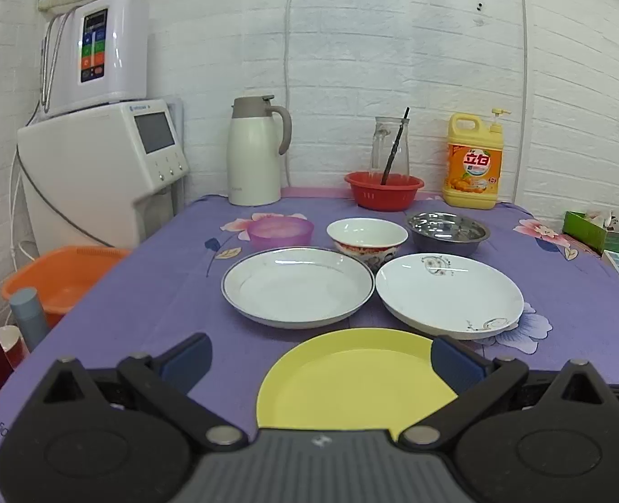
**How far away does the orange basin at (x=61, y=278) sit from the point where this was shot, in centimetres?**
Roughly 69.7 centimetres.

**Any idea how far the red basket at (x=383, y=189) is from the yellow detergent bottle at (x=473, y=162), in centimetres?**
About 25.3 centimetres apart.

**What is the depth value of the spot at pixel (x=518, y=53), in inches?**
Its depth is about 27.2 inches.

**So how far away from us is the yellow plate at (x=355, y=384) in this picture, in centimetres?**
26.9 centimetres or so.

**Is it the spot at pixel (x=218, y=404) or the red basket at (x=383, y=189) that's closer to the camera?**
The spot at pixel (x=218, y=404) is closest.

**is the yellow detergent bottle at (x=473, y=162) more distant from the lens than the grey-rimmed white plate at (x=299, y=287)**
yes

